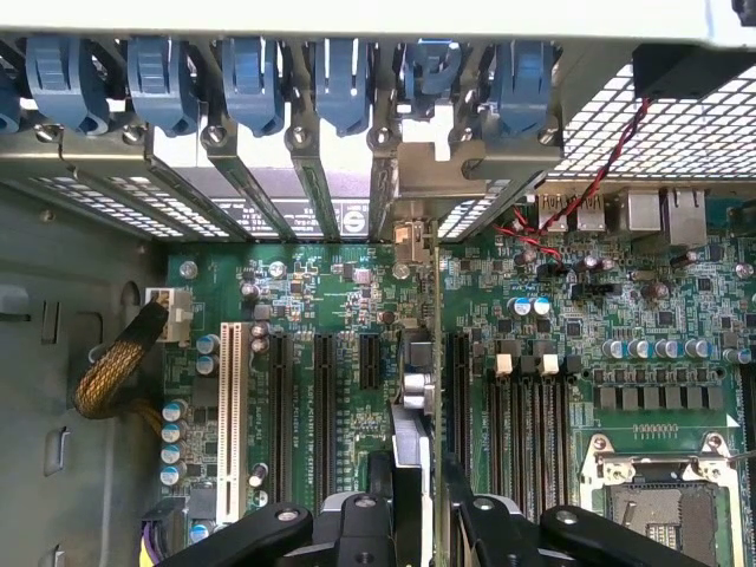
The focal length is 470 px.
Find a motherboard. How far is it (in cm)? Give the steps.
Position in the image: (594, 383)
Endpoints: (166, 394), (747, 398)
Size in the image = √((747 - 166)² + (398 - 394)²) = 581 px
Real size ≈ 27.7 cm
Depth = focal length × real size / size in the image = 470 × 27.7 / 581 = 22.4 cm
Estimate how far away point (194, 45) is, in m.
0.100
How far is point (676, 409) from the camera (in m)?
0.217
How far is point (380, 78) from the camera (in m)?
0.110
